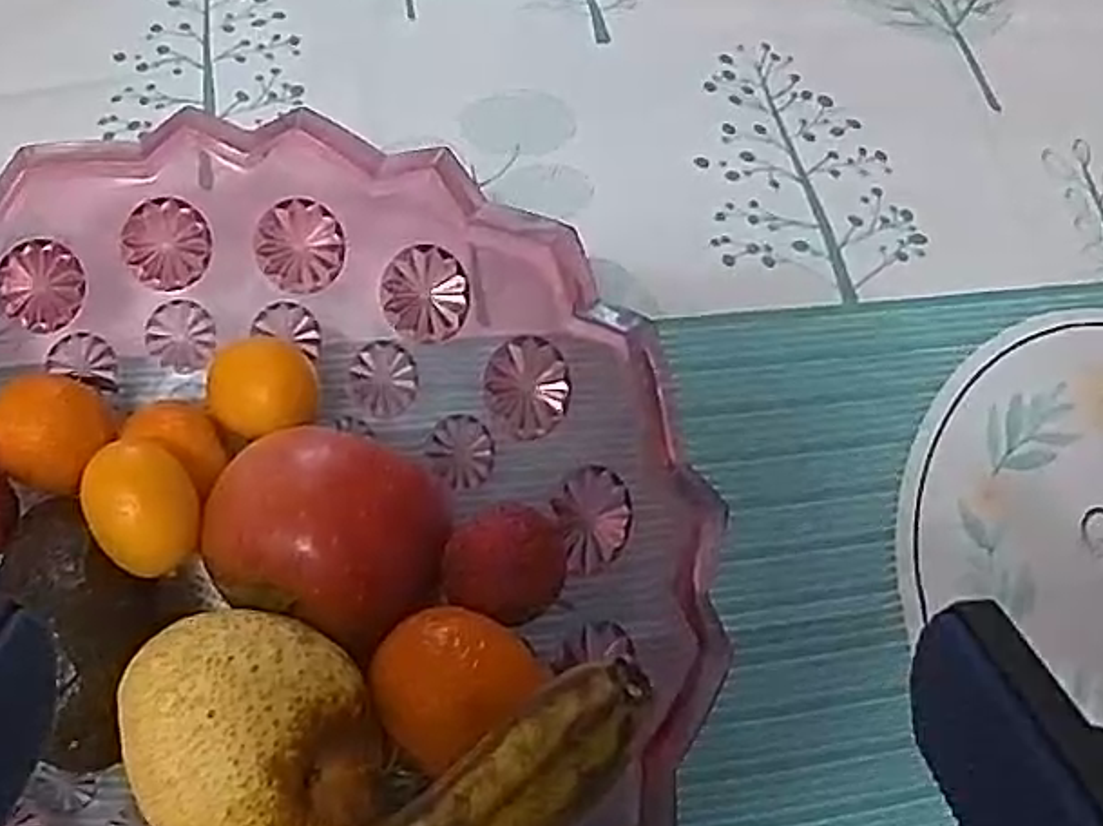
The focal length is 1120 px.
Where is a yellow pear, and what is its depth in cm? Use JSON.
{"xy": [250, 725], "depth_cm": 22.8}
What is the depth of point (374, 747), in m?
0.249
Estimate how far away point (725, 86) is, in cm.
43.2
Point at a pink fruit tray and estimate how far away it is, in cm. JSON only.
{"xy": [460, 332], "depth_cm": 32.5}
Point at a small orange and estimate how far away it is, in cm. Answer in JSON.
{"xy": [451, 676], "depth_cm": 24.9}
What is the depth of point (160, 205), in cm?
33.7
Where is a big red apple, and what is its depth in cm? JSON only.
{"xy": [319, 529], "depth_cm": 27.0}
